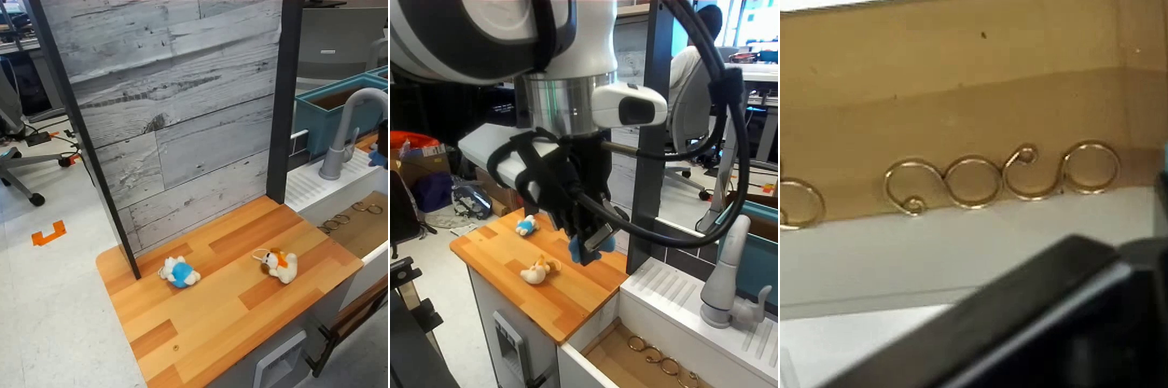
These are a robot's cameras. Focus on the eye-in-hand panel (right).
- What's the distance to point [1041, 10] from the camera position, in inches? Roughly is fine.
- I'd say 16 in.
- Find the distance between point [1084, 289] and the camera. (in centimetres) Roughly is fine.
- Point [1084, 289] sits about 11 cm away.
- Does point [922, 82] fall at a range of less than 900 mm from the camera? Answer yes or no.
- Yes
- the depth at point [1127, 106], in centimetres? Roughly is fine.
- 44 cm from the camera.
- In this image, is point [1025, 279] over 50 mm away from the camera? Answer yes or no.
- Yes
